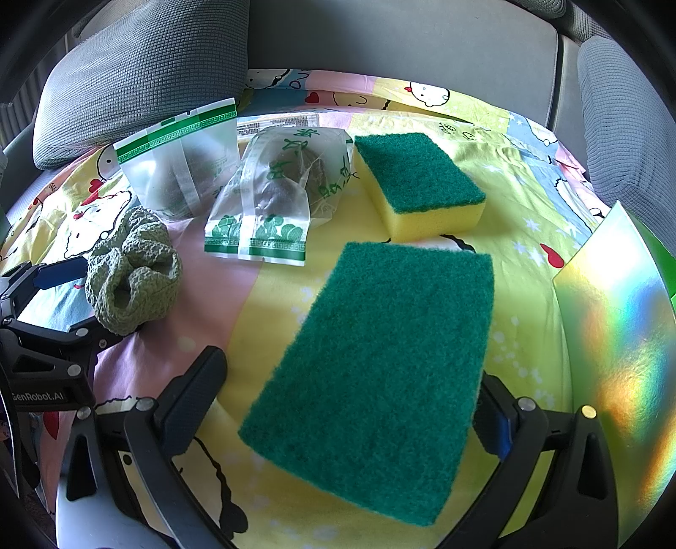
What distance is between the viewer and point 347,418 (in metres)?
0.064

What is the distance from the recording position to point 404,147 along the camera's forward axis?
0.165 m

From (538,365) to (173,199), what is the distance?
0.215m

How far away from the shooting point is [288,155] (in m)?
0.115

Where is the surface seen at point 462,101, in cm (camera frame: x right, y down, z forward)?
(20.9, -29.3, 32.7)

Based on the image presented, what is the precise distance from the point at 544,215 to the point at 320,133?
207mm

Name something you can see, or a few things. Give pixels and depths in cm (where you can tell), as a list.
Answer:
- green-topped yellow sponge [380,375]: 7.2 cm
- shiny holographic box [621,304]

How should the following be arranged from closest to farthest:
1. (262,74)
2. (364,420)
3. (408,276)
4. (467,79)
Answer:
(364,420), (408,276), (467,79), (262,74)

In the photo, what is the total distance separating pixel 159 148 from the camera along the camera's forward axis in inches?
3.60

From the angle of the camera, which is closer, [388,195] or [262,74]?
[388,195]

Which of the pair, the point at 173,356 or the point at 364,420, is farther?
the point at 173,356

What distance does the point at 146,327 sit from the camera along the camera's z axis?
11.1 centimetres

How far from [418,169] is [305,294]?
10.3cm

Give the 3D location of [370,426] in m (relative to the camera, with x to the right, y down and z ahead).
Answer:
(0.009, 0.041, 0.062)

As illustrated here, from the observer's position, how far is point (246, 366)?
4.04 inches

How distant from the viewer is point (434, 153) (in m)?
0.160

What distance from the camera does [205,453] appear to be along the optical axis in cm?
7.6

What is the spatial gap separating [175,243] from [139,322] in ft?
0.250
